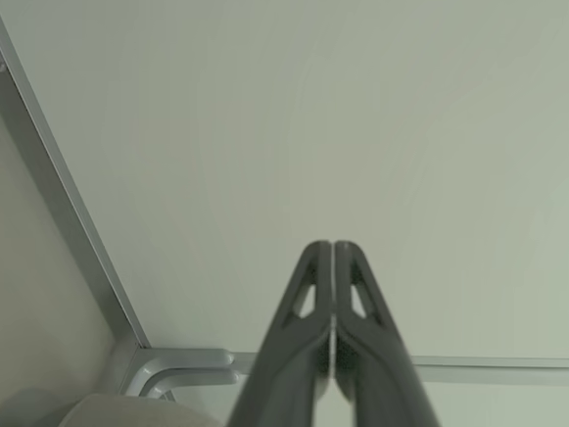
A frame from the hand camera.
Operator: Next: the spot at pixel (521, 345) or the spot at pixel (547, 101), which is closer to the camera?
a) the spot at pixel (547, 101)
b) the spot at pixel (521, 345)
Robot: a
Operator: Looking at this photo, what's the depth of the spot at pixel (260, 312)?
a) 118.0 cm
b) 80.8 cm
c) 172.3 cm
d) 55.4 cm
Robot: b
Operator: Which is closer: the spot at pixel (393, 161), the spot at pixel (474, 60)?
a) the spot at pixel (393, 161)
b) the spot at pixel (474, 60)
Robot: b
Operator: Is the spot at pixel (424, 259) less than 110 cm away from where the picture was taken?
a) No
b) Yes
Robot: b
Operator: What distance is the spot at pixel (36, 180) from the camera at?
a) 35.9 cm
b) 74.9 cm
c) 17.2 cm
d) 8.2 cm
Robot: b
Operator: Estimate how far the spot at pixel (36, 180) lies from the spot at pixel (393, 161) in the physical scene.
a) 53.4 cm
b) 93.3 cm
c) 163.0 cm
d) 30.6 cm
Robot: a
